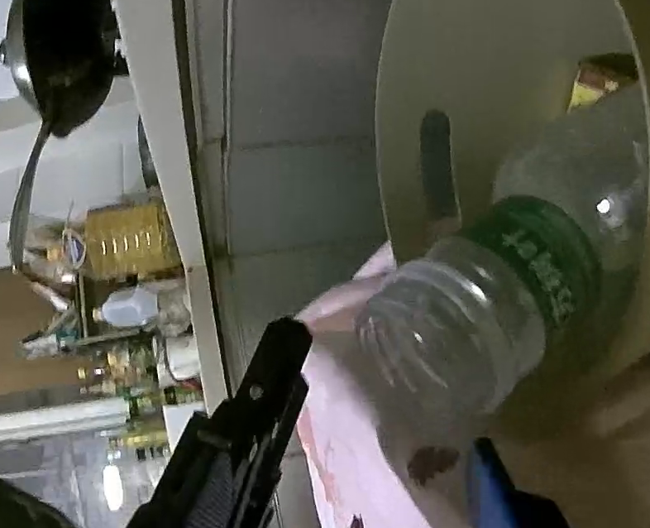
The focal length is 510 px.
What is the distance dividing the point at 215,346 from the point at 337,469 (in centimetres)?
57.0

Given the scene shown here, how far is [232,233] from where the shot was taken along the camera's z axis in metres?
0.848

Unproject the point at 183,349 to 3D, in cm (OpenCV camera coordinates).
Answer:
(-32.5, 18.9, 111.6)

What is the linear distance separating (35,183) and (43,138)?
68.4cm

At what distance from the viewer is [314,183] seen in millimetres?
714

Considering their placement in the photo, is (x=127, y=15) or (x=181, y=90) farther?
(x=181, y=90)

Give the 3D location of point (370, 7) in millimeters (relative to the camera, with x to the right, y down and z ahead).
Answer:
(35, -216, 386)

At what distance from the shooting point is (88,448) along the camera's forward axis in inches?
56.35

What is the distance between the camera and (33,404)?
1368 millimetres

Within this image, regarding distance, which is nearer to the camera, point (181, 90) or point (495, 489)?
point (495, 489)

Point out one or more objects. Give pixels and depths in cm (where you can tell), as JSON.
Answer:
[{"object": "green label", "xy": [548, 260]}, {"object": "trash bin", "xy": [508, 12], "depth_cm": 22.7}]

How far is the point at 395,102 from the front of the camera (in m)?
0.289

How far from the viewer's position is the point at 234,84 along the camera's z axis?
0.463 metres

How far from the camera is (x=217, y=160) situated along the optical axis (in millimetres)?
603

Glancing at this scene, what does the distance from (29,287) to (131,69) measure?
4.397ft

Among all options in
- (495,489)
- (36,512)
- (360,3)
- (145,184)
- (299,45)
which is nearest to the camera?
(495,489)

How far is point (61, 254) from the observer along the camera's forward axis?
1.071m

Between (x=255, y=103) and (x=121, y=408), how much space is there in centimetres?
118.0
